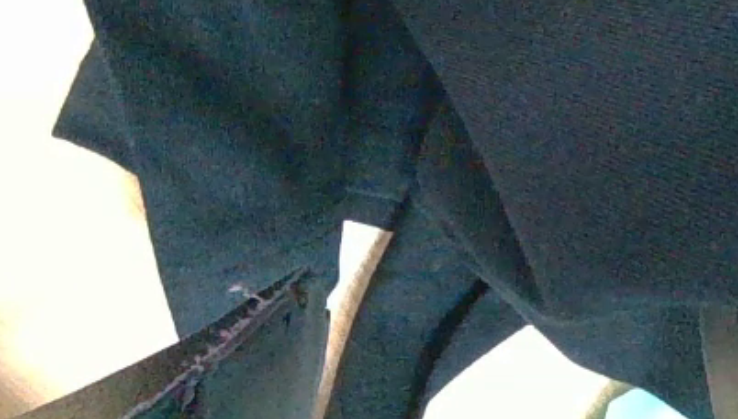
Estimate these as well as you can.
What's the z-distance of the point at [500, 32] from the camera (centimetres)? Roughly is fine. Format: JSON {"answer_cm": 12}
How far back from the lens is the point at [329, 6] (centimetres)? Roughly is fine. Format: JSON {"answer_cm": 20}
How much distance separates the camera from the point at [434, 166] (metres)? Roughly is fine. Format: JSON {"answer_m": 0.17}
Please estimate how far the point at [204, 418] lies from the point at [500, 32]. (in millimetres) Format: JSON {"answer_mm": 70}
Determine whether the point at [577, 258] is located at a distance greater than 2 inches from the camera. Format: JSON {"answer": true}
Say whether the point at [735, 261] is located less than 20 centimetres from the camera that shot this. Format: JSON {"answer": true}
